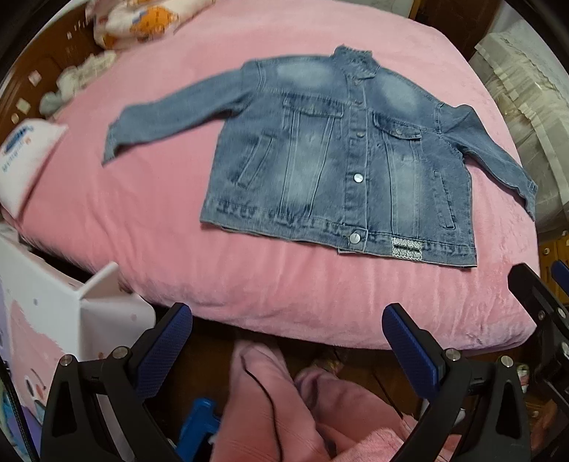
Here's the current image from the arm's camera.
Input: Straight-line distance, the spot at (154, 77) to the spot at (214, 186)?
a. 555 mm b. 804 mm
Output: a
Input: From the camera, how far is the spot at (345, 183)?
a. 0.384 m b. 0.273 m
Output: a
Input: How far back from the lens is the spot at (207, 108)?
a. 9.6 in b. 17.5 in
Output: b
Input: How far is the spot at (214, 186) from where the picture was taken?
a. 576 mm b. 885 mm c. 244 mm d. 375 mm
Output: d
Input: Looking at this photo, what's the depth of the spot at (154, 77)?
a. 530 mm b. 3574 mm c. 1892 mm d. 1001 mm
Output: a
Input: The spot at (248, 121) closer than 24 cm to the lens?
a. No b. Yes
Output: a
